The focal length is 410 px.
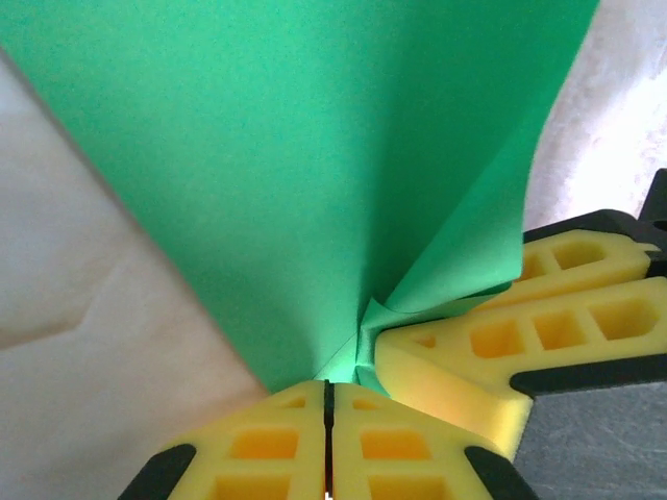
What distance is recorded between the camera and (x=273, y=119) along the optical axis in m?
0.07

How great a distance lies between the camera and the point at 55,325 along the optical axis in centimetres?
5.8

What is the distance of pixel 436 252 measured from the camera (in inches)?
3.76

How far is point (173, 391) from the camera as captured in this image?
75mm

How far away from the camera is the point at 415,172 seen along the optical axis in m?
0.09

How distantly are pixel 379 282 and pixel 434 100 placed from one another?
4.2 cm

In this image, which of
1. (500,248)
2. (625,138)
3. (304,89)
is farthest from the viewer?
(625,138)

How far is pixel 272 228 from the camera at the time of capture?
7.4 centimetres

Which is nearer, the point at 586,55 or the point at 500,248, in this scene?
the point at 500,248

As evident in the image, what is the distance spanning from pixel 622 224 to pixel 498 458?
73 mm

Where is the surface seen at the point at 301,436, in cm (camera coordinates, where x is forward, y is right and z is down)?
(6.7, -0.4, 3.0)

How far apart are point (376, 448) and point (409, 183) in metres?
0.06

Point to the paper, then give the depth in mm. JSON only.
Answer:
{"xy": [313, 156], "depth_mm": 74}

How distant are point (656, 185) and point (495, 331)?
0.07m

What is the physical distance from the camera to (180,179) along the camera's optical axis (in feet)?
0.20

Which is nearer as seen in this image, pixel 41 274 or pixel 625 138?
pixel 41 274

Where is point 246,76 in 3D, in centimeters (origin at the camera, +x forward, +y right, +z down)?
(6.1, -1.2, -2.6)

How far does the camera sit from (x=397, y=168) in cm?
8.8
